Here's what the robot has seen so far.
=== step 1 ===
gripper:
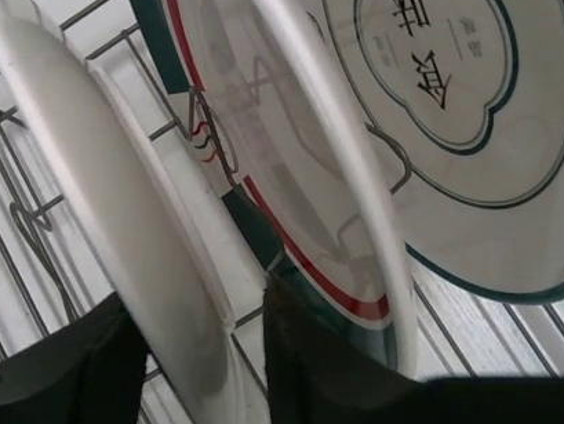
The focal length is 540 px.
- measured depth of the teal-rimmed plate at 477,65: 7.3 inches.
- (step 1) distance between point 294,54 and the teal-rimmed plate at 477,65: 4.1 inches.
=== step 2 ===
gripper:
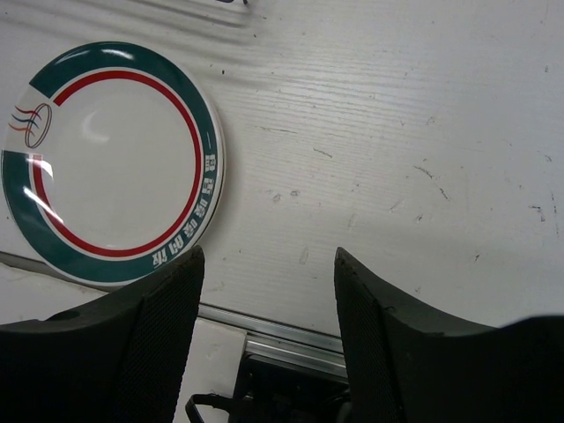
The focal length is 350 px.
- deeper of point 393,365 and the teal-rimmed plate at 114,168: The teal-rimmed plate at 114,168.
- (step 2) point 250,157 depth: 11.3 inches.
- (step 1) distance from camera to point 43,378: 2.9 inches.
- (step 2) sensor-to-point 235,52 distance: 11.3 inches.
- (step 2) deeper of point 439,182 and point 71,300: Point 71,300.
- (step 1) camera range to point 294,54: 4.1 inches.
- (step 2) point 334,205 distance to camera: 10.9 inches.
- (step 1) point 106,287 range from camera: 12.1 inches.
